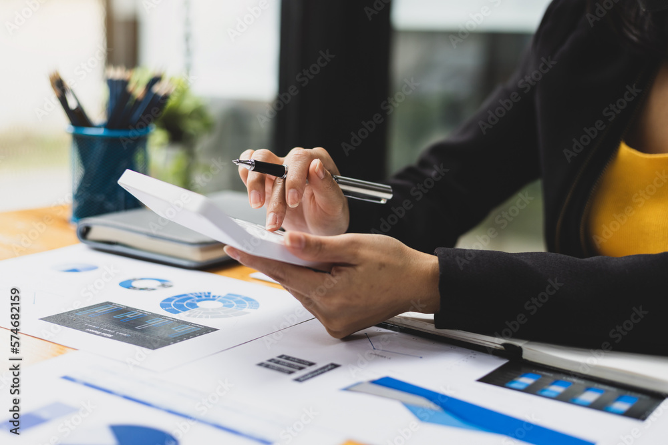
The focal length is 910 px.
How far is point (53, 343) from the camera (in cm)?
62.3
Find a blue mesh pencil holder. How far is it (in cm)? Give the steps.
Pixel: (105, 168)
Opposite edges: (75, 221), (119, 130)
Span in pixels = √((119 - 75)² + (221 - 130)²) = 101 px
True span ≈ 10.7 cm
Distance from the camera = focal length × true span / span in pixels = 910 × 10.7 / 101 = 96.4 cm
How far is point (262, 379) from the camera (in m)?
0.587
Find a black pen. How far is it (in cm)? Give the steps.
Pixel: (342, 181)
Opposite edges: (232, 161), (391, 195)
Span in pixels = √((391 - 232)² + (195 - 161)²) = 163 px
True span ≈ 14.4 cm
Distance from the camera = focal length × true span / span in pixels = 910 × 14.4 / 163 = 80.4 cm
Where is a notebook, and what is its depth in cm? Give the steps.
Pixel: (163, 233)
Opposite edges: (79, 239), (262, 224)
Span in pixels = √((262 - 79)² + (239 - 224)²) = 184 px
True span ≈ 17.0 cm
Distance from the camera = focal length × true span / span in pixels = 910 × 17.0 / 184 = 84.1 cm
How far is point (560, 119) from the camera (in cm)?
87.4
